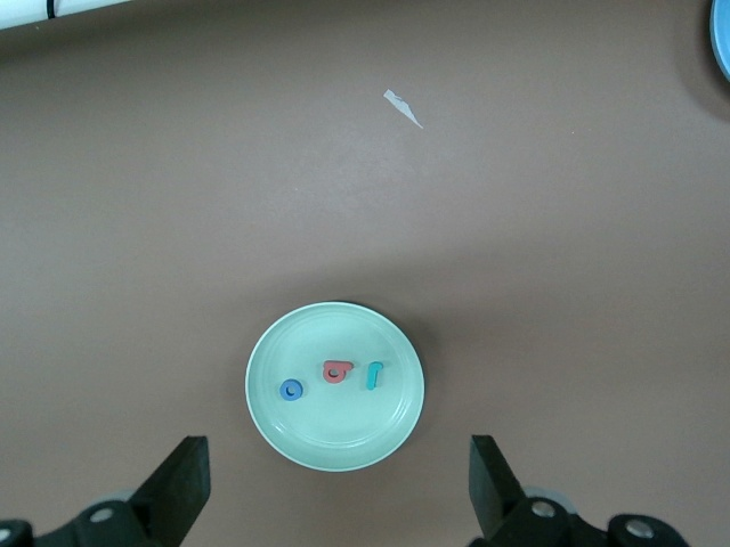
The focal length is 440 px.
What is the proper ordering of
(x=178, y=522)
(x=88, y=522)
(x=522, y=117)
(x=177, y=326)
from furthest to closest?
1. (x=177, y=326)
2. (x=522, y=117)
3. (x=178, y=522)
4. (x=88, y=522)

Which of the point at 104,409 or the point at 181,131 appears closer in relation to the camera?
the point at 181,131

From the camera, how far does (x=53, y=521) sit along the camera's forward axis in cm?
55.0

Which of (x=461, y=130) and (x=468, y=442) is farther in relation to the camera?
(x=468, y=442)

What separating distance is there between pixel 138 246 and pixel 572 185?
48.7 cm

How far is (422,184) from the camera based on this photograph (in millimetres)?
482

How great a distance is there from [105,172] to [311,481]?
0.43 meters

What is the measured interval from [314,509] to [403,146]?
17.55 inches

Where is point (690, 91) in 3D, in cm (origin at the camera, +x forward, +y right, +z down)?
(46.2, 34.0, -19.7)

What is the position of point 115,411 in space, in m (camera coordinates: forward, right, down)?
(0.528, -0.304, 0.161)

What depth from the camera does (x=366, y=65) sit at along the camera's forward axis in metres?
0.47

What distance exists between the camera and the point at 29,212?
0.49m

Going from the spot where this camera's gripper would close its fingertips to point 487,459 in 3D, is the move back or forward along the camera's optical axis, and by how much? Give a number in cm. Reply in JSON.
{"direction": "back", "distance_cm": 3.4}

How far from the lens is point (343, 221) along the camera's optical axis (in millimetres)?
490

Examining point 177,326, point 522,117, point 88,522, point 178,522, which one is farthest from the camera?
point 177,326

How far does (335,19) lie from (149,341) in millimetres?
413

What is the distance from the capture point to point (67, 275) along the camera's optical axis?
0.50 metres

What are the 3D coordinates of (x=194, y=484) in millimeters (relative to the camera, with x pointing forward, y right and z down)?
(137, -55, 65)

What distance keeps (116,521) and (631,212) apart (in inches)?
20.90

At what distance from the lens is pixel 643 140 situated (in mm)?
471

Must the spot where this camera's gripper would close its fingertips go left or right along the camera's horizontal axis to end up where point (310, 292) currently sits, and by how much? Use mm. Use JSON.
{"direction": "left", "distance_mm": 55}

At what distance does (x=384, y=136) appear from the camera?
0.47 metres

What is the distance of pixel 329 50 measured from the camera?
0.46 metres

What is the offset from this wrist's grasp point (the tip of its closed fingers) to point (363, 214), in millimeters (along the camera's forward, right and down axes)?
(324, 5, -132)

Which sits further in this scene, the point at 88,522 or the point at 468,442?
the point at 468,442

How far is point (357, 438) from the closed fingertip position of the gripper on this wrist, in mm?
378

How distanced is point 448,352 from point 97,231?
42.2 cm
